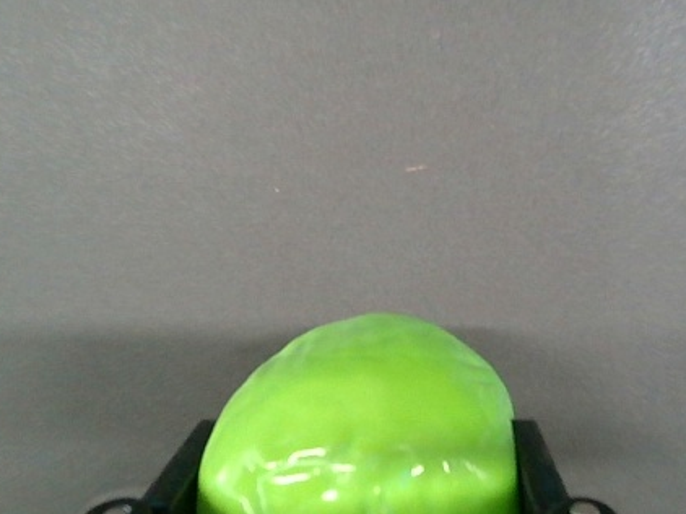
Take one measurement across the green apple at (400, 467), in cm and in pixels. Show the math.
Physical span: about 6.5 cm
Endpoints: (200, 467), (514, 467)
Span in pixels = 514 - 200 = 314 px
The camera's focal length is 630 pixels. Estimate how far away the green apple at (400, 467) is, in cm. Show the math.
Distance from the camera = focal length * physical span / span in pixels = 630 * 6.5 / 314 = 13.0 cm
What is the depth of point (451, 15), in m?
0.196
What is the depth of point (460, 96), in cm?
19.6
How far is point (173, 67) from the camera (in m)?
0.199
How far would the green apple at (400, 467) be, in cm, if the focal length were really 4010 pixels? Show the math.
Distance from the camera = focal length * physical span / span in pixels = 4010 * 6.5 / 314 = 83.0 cm
